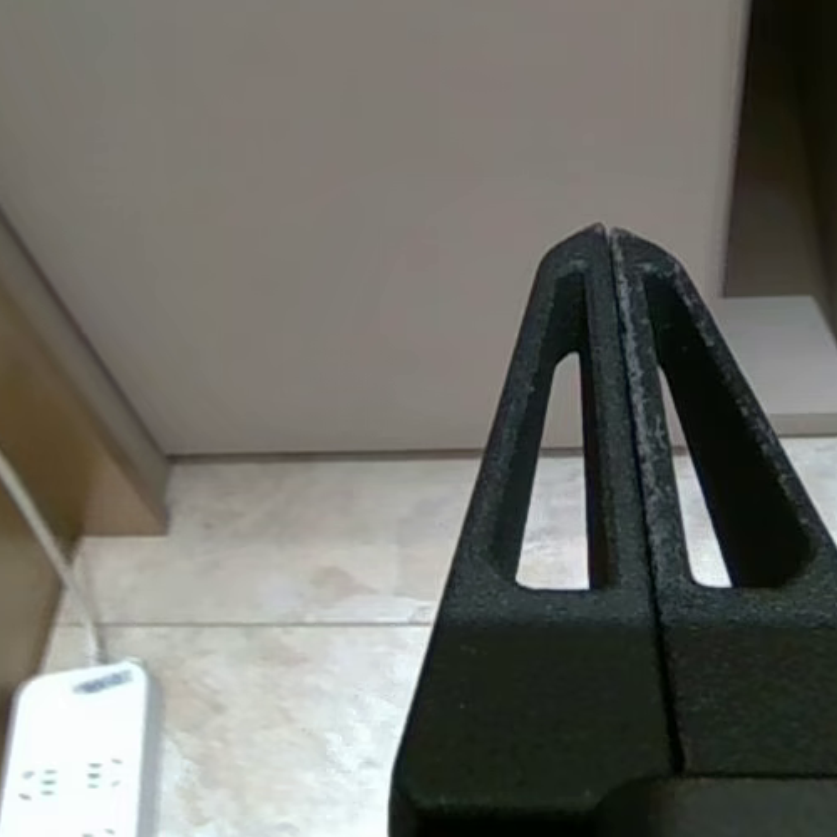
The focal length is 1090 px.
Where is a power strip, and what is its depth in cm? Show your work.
Position in the image: (79, 775)
Edges: (5, 762), (156, 768)
Size in pixels = √((156 - 5)² + (768 - 762)²) = 151 px
Physical size ≈ 10.6 cm
Distance from the camera = focal length × physical size / size in pixels = 1090 × 10.6 / 151 = 76.5 cm
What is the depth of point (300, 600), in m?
0.81
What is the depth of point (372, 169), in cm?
60.5
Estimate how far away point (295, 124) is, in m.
0.58
